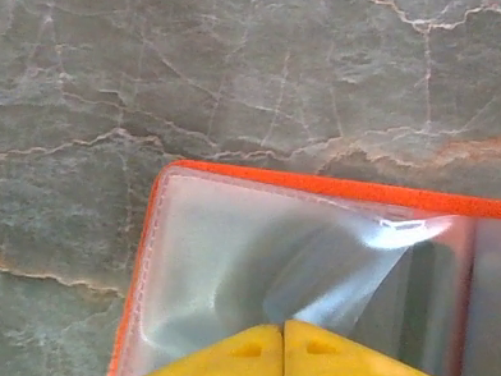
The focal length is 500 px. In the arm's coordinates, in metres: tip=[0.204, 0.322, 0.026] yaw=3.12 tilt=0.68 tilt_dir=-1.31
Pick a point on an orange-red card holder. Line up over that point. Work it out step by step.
Orange-red card holder: pixel (294, 178)
Going straight down, the gripper lands at: (300, 339)
Error right in the image ≈ -0.001 m
Error up in the image ≈ 0.034 m
Image right, in the arm's axes = (cos(yaw), sin(yaw)) = (cos(3.12), sin(3.12)) = (-1.000, 0.022)
Image up, in the arm's axes = (-sin(yaw), cos(yaw)) = (-0.022, -1.000)
Move = error right * image right + error up * image up = -0.001 * (-1.000, 0.022) + 0.034 * (-0.022, -1.000) = (0.000, -0.034) m
Goal = tip + move = (0.204, 0.322) + (0.000, -0.034) = (0.204, 0.288) m
Length of the move = sqrt(0.000^2 + (-0.034)^2) = 0.034 m
Lined up already (within 0.02 m)? 0.034 >= 0.02, so no
